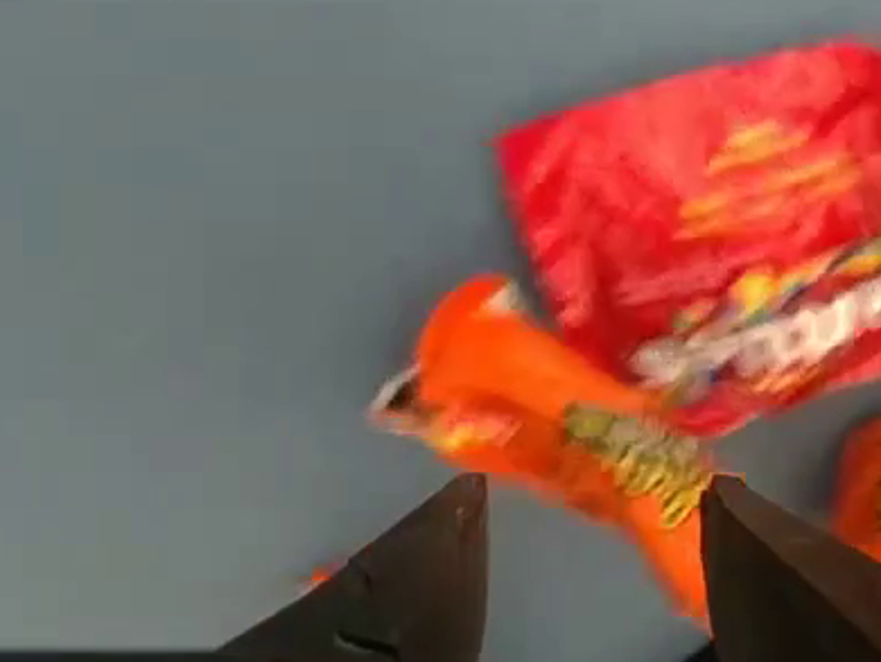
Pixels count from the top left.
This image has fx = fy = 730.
The distance separating the packet at column 717, row 199 from the fingertips is five centimetres.
